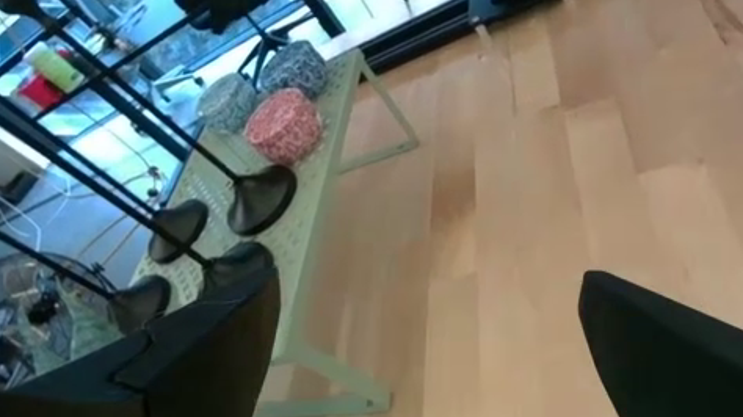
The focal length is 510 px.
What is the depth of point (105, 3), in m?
3.436
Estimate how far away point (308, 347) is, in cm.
33.0
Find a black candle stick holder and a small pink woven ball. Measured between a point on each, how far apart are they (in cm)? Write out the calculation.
Black candle stick holder: pixel (267, 188), depth ~ 40.9 cm
Small pink woven ball: pixel (284, 129), depth ~ 40.9 cm
Difference in the image plane ~ 5.0 cm
Depth difference = 40.9 - 40.9 = 0.0 cm
Straight-line distance = sqrt(difference in the image plane**2 + depth difference**2) = sqrt(5.0**2 + 0.0**2) = 5.0 cm
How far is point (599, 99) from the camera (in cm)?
48.0
